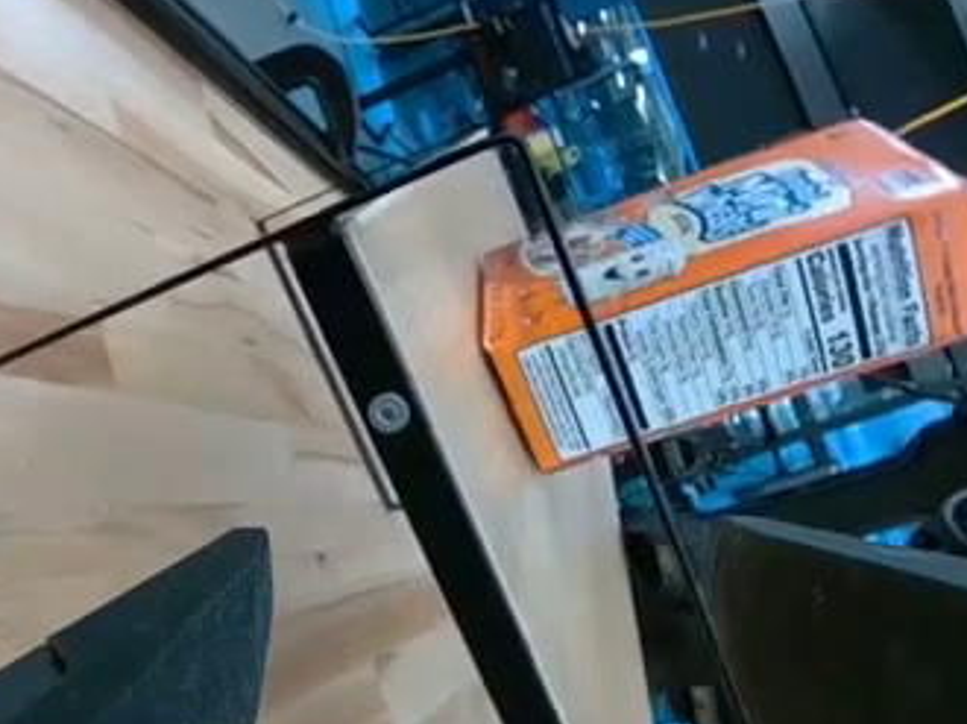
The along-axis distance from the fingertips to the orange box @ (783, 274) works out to 12 centimeters.
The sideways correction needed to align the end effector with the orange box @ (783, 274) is 8 centimeters right.
